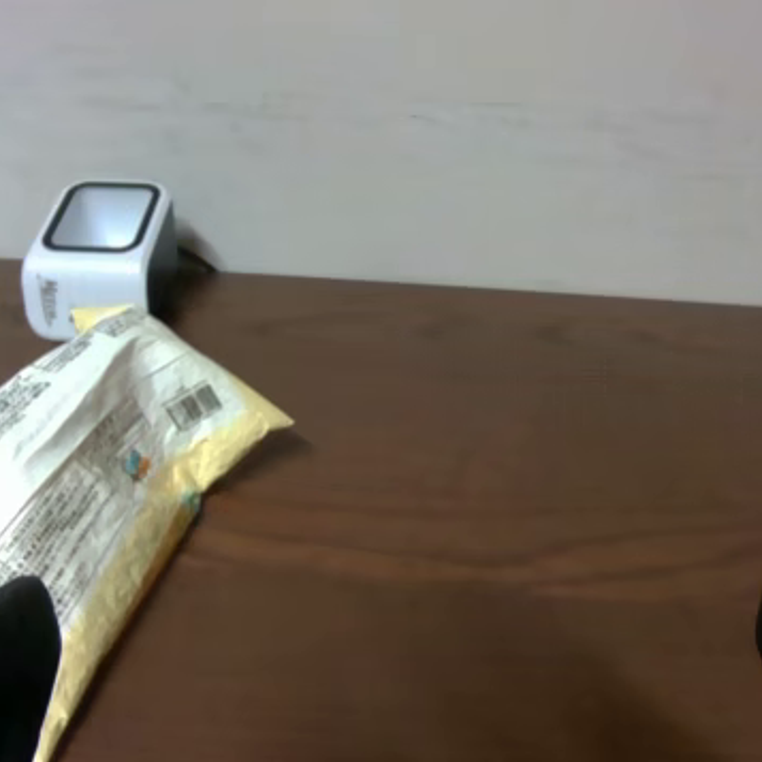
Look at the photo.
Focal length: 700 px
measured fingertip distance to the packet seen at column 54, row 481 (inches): 8.9
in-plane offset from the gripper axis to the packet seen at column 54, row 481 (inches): left 5.4 and down 3.1
